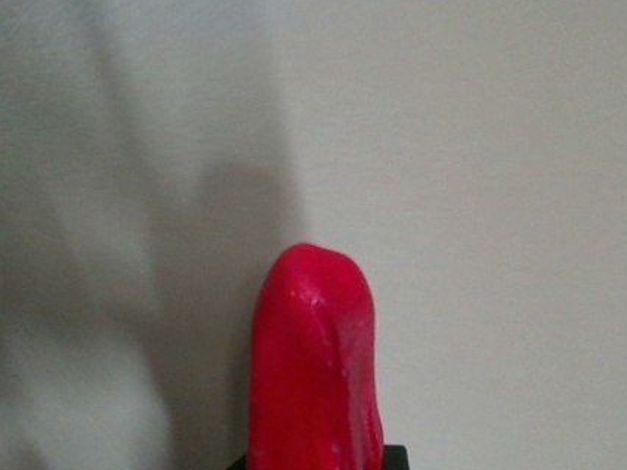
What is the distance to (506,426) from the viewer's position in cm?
22.4

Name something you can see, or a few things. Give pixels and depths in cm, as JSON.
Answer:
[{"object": "chili", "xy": [311, 396], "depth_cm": 11.9}]

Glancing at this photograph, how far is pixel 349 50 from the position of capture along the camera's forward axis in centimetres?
16.3

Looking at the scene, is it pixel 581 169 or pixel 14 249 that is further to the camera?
pixel 581 169

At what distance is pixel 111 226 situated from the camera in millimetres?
153

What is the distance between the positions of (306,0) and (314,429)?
0.357 ft

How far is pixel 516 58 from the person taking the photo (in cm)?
18.1

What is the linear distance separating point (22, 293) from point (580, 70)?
183 millimetres

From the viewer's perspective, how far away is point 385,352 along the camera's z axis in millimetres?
193

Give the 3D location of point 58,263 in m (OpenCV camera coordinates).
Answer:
(-0.065, 0.008, 0.151)

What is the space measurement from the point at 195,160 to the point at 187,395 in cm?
6.9

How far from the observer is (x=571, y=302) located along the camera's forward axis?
8.58 inches

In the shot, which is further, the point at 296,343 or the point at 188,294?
the point at 188,294

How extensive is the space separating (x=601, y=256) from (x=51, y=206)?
0.19 meters

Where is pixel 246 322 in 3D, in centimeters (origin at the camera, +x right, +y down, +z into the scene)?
(-2.0, 2.6, 17.2)

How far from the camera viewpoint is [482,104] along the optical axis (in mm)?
181

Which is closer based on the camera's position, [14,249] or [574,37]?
[14,249]

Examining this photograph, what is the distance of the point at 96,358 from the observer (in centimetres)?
16.0
